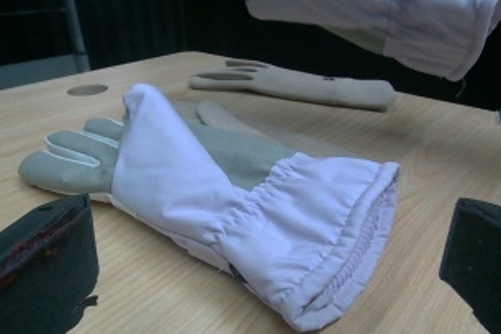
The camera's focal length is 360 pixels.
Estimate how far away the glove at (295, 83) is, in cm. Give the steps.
Physical size ~ 23.0 cm
Edge pixels: (203, 72), (393, 95)
Size in pixels = sqrt((393 - 203)**2 + (95 - 72)**2) = 191 px
Depth = focal length * physical size / size in pixels = 360 * 23.0 / 191 = 43.4 cm
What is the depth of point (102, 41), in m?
1.502
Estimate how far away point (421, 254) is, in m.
0.193
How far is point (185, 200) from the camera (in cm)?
18.1
